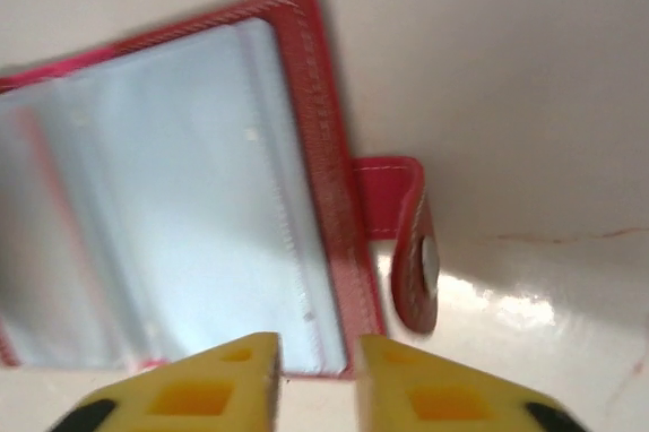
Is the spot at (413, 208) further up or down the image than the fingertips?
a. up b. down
a
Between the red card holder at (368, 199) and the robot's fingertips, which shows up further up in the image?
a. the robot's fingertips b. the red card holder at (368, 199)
b
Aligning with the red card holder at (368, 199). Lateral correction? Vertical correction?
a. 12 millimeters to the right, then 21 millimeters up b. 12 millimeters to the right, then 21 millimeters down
a
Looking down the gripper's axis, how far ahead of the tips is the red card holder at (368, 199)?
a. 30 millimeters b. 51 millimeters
a
